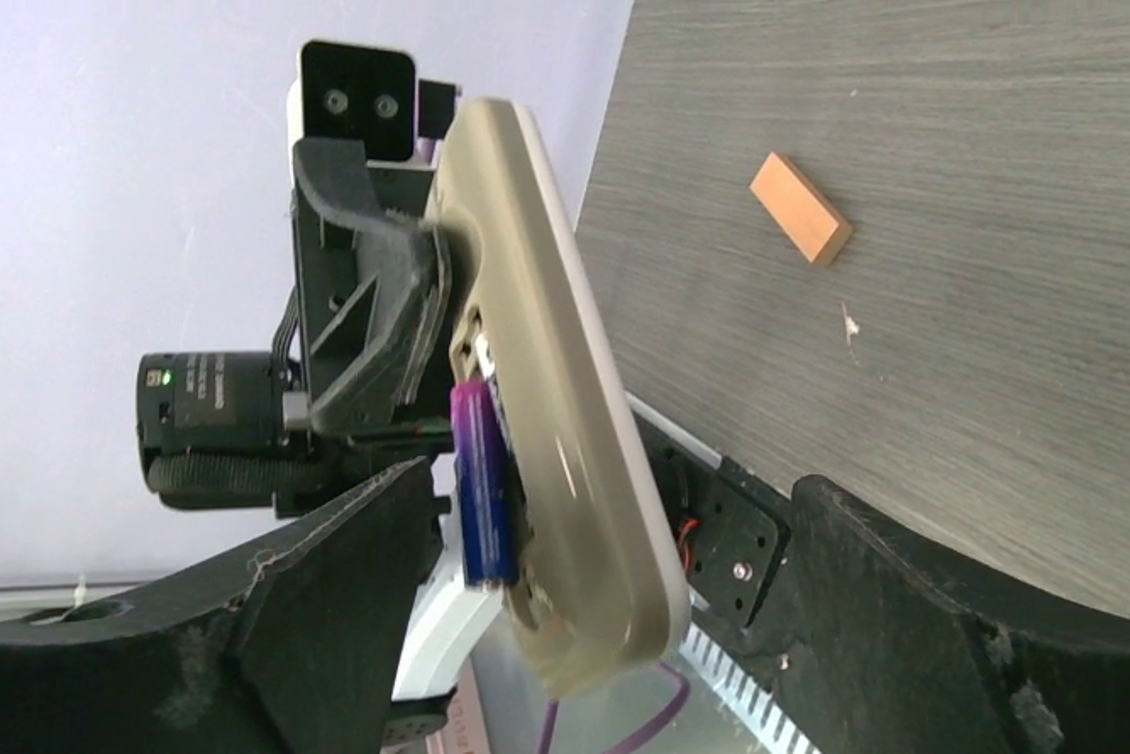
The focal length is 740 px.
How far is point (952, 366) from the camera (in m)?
0.331
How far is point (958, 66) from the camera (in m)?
0.340
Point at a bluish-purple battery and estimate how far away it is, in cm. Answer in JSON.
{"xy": [478, 480], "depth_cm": 14.7}
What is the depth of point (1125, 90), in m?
0.280
